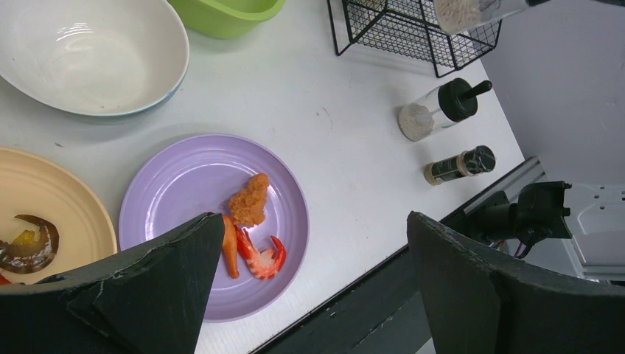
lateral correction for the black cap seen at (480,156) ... 239 mm right
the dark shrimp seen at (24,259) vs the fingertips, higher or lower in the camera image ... lower
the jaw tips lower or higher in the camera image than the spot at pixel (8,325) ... higher
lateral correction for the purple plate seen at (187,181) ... 138 mm left
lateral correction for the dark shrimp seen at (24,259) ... 240 mm left
